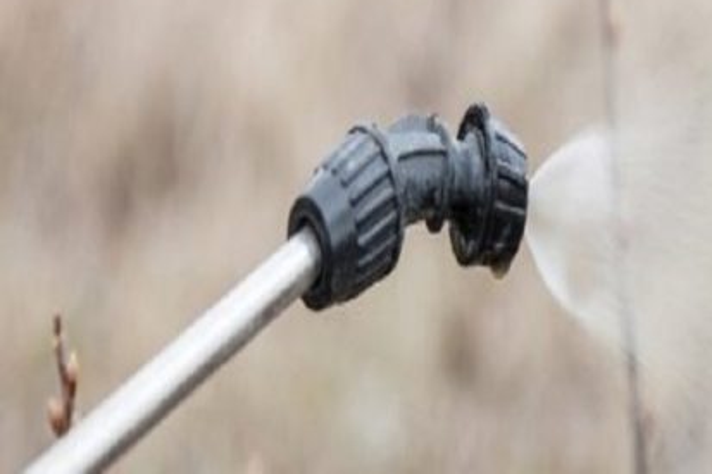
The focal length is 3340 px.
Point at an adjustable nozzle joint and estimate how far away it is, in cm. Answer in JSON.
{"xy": [412, 195], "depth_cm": 91.9}
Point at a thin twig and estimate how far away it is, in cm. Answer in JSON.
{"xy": [66, 383], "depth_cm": 100.1}
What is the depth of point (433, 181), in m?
0.928
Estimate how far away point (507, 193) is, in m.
0.940
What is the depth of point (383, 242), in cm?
90.2
